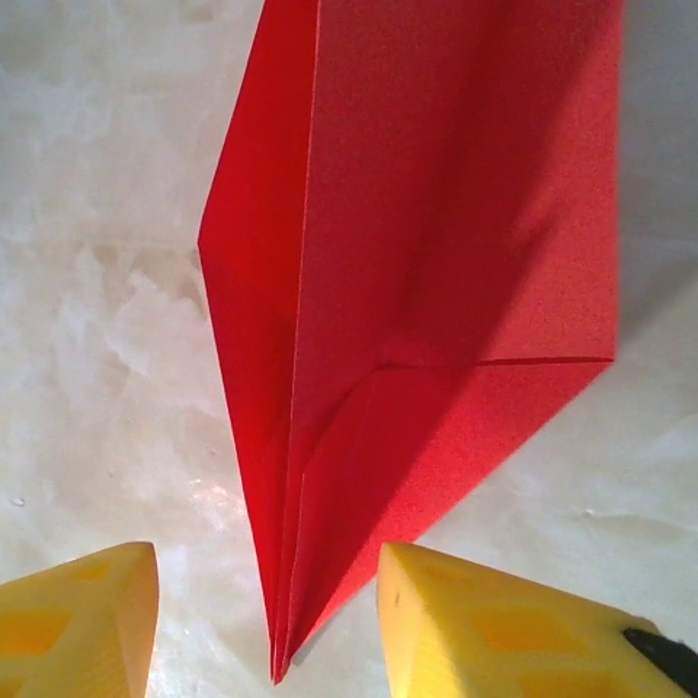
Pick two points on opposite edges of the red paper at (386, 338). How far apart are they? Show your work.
Real span ~ 10.2 cm
Endpoints: (215, 335), (613, 343)
Apparent span = sqrt((613 - 215)**2 + (343 - 335)**2) = 398 px
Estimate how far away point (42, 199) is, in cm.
19.3
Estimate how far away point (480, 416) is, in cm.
14.1
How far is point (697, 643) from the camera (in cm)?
13.3
